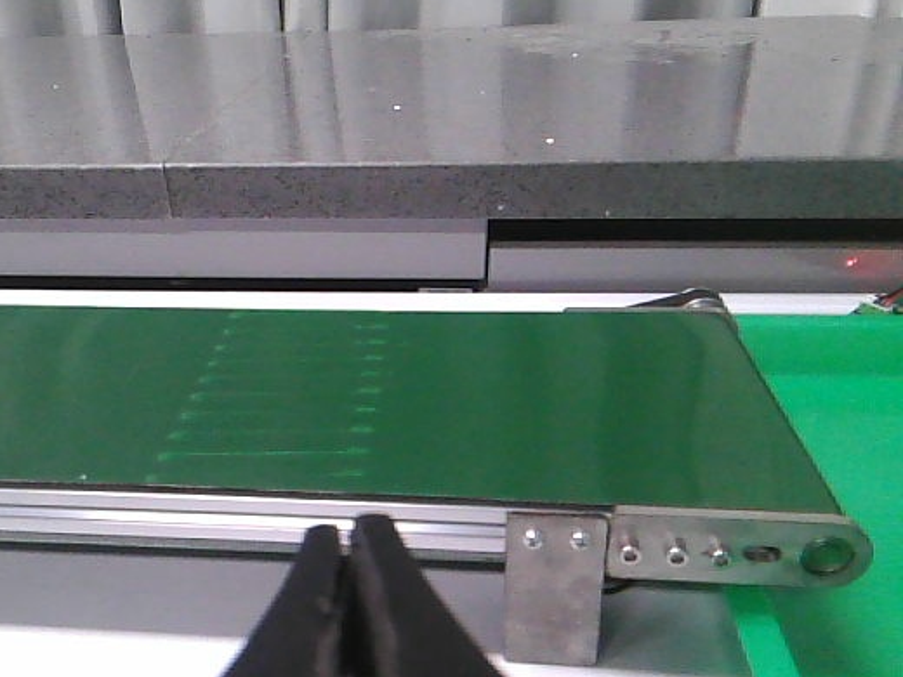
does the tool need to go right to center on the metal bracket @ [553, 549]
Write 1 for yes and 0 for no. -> 1
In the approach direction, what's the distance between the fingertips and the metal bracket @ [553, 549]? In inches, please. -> Approx. 5.6in
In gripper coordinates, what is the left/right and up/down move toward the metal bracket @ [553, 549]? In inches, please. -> Right 2.7in / down 3.5in
